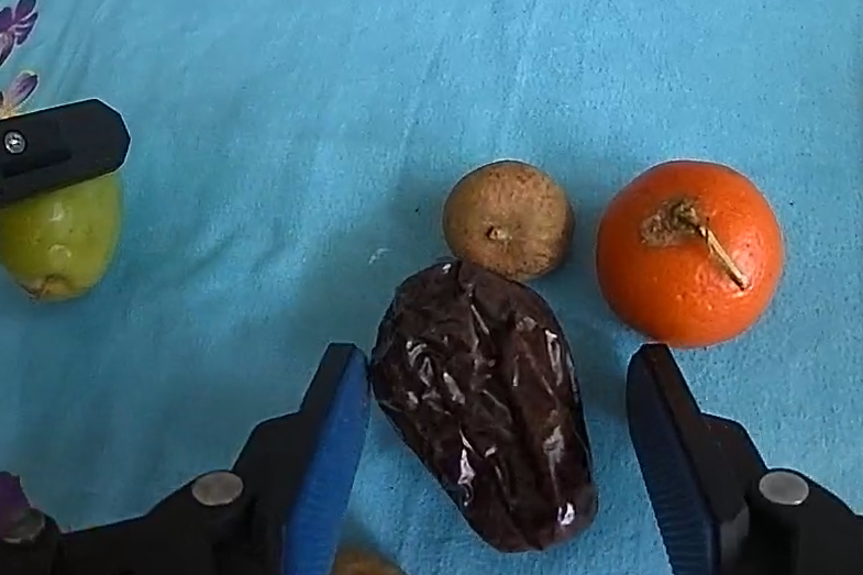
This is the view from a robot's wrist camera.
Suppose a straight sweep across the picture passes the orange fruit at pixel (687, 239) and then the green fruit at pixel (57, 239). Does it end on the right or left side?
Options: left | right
left
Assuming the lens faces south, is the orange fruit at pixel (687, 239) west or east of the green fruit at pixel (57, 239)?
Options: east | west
west
